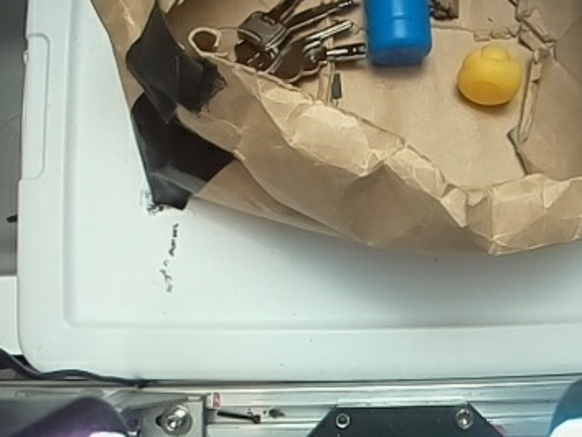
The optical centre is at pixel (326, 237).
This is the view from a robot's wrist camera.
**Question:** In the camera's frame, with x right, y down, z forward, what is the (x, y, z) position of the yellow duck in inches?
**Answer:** (3.3, -3.3, 10.9)

